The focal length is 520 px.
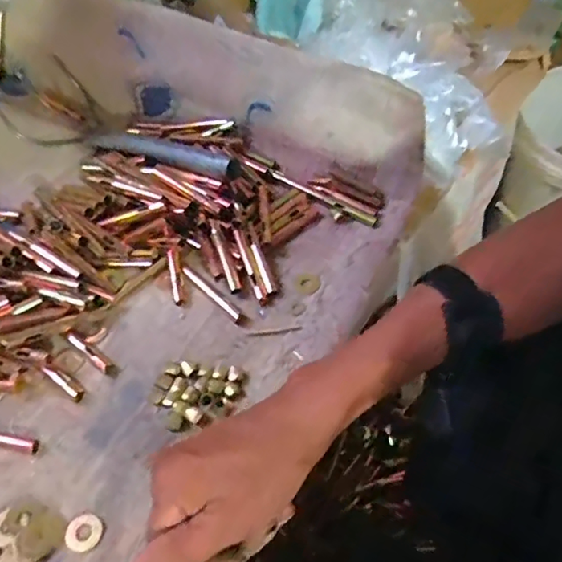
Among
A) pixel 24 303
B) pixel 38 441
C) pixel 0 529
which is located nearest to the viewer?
pixel 0 529

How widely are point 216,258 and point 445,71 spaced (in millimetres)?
406

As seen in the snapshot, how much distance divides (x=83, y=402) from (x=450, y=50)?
32.50 inches

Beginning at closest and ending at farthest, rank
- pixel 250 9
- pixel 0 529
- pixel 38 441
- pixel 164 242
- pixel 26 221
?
pixel 0 529, pixel 38 441, pixel 164 242, pixel 26 221, pixel 250 9

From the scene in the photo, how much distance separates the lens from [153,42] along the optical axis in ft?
2.060

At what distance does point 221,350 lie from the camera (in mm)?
471

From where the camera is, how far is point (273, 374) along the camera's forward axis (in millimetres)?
450

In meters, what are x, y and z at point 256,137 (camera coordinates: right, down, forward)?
(-0.029, -0.171, 0.628)

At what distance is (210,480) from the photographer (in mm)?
282

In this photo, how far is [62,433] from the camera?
424 mm

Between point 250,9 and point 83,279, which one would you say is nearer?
point 83,279

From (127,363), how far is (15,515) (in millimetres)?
137

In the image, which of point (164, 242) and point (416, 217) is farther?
point (416, 217)

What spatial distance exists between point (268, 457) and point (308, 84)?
38.4 centimetres

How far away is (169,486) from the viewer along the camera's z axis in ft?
0.947

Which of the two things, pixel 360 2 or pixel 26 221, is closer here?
pixel 26 221

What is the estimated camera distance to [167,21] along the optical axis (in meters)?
0.608

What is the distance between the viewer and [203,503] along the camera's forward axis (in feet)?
0.919

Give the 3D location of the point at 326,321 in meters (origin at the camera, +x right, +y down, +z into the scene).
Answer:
(0.042, 0.037, 0.481)

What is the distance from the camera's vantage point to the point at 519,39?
0.967 m

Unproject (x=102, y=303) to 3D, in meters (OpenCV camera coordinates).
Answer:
(-0.165, 0.020, 0.493)

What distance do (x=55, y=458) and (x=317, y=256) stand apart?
0.953ft

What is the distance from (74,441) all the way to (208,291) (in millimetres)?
172
